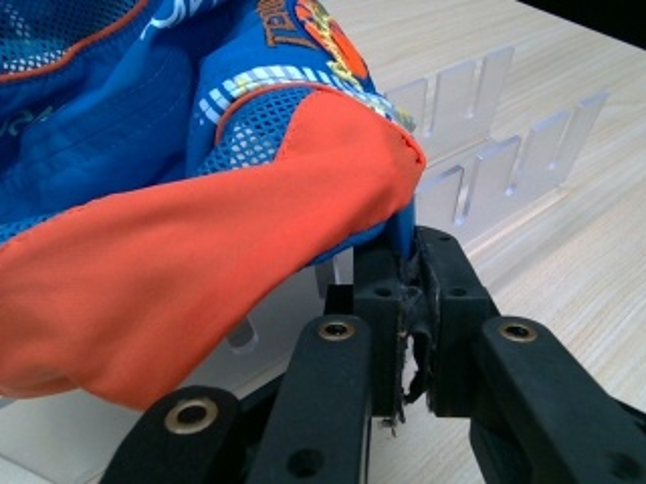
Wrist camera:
Q1. Please compute the straight-line distance between the orange panel at (168,281) and the point at (101,249). A rough figure will do. Not visible? Then just say 'null'.
A1. 13 millimeters

Q2. What's the z-distance of the point at (277,124) from the camera? A rough figure will do.
A2. 101 millimeters

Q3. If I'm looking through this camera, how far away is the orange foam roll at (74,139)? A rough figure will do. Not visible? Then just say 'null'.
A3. null

